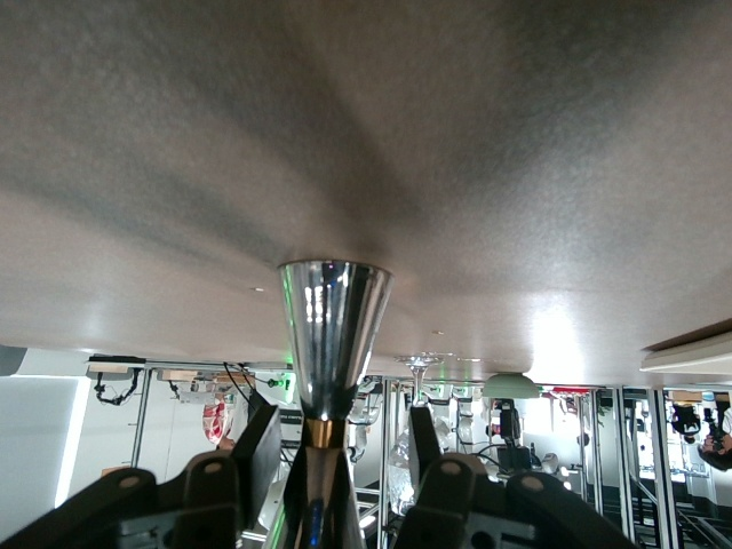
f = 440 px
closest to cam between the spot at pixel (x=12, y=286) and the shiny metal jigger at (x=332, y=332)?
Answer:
The shiny metal jigger at (x=332, y=332) is the nearer one.
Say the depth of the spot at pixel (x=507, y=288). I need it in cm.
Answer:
That's 16.3 centimeters.
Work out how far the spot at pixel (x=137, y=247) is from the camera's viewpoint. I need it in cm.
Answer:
Around 12.9 centimeters.
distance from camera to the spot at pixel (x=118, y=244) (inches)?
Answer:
5.0 inches or so.
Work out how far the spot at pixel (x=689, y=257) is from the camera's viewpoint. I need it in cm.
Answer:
Roughly 11.7 centimeters from the viewpoint.
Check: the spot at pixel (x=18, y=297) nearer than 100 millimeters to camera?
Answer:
No
